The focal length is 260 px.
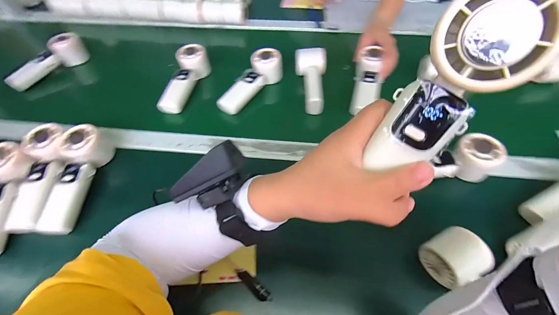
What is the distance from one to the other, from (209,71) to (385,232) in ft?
1.613

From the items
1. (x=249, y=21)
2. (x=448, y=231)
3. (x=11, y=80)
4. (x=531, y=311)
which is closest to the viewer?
(x=531, y=311)

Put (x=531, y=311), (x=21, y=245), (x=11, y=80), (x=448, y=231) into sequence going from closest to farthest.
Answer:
(x=531, y=311)
(x=448, y=231)
(x=21, y=245)
(x=11, y=80)

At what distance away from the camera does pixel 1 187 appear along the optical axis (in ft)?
1.259

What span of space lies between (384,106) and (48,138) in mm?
487

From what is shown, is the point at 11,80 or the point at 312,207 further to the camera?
the point at 11,80

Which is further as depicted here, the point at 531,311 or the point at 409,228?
the point at 409,228

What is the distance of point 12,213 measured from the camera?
0.364 m

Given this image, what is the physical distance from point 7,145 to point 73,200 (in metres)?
0.146

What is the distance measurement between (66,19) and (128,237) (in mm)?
807

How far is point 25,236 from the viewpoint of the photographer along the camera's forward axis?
0.371 meters

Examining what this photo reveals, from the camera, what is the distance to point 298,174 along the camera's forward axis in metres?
0.211

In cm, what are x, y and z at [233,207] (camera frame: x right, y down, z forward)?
(-4.0, 4.4, 22.5)

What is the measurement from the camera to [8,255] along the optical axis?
361mm

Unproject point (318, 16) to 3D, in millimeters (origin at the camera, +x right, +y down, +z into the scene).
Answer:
(119, -426, 774)

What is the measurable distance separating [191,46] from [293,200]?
493mm

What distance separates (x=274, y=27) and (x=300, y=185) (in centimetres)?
65.9

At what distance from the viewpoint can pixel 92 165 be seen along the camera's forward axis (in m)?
0.413

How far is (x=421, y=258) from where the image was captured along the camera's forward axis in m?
0.331

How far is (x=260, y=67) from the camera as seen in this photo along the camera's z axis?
0.530m

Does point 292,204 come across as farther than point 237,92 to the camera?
No

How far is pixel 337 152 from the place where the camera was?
7.71 inches

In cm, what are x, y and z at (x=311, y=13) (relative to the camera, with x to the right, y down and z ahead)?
(9.6, -43.5, 77.5)
